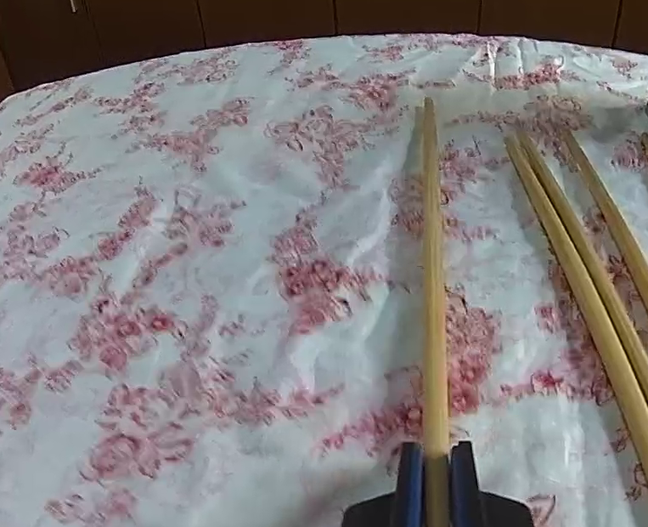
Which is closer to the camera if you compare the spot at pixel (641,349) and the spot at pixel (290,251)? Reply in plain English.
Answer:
The spot at pixel (641,349) sits closer.
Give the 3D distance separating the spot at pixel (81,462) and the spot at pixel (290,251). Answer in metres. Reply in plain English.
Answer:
Around 0.102 meters.
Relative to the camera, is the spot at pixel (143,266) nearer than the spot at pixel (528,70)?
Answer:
Yes.
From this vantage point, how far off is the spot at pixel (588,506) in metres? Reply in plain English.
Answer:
0.109 meters or so.
